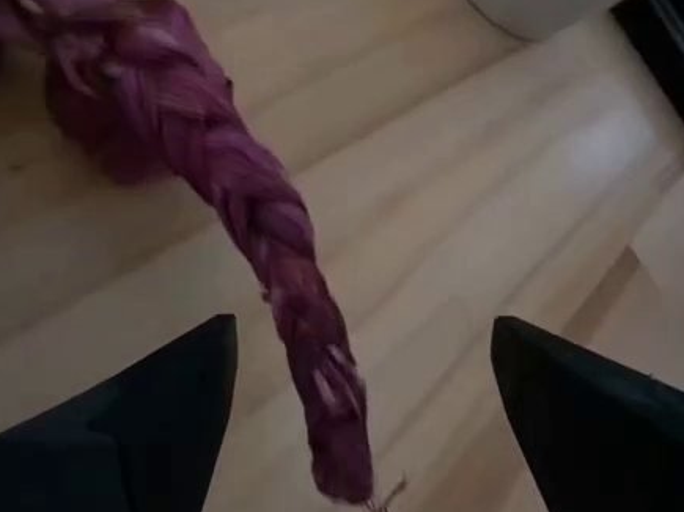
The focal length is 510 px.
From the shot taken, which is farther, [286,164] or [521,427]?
[286,164]

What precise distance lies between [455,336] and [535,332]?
0.098 metres

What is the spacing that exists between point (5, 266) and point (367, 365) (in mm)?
112

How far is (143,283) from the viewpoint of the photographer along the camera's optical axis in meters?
0.146

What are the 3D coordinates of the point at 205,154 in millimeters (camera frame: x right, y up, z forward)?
(-28, 21, 103)

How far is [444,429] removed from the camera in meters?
0.181

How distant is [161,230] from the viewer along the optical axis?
0.152 meters

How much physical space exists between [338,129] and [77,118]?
0.300ft

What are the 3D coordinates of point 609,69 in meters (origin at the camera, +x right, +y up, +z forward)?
(0.155, 0.108, 0.297)

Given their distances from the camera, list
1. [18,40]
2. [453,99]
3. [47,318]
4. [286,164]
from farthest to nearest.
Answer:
[453,99] → [286,164] → [47,318] → [18,40]

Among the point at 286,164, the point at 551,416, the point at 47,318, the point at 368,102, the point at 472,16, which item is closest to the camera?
the point at 551,416

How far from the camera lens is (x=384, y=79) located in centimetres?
21.2

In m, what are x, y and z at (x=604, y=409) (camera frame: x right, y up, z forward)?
(0.037, -0.022, 0.072)

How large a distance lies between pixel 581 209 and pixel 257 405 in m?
0.185

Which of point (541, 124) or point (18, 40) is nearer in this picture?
point (18, 40)

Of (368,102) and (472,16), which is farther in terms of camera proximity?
(472,16)

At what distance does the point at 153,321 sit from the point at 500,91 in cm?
19.1

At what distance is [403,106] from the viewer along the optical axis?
213mm

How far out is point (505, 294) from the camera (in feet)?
0.696

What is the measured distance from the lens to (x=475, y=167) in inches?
8.78

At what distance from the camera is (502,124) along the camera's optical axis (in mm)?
239

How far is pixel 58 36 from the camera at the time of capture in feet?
0.341
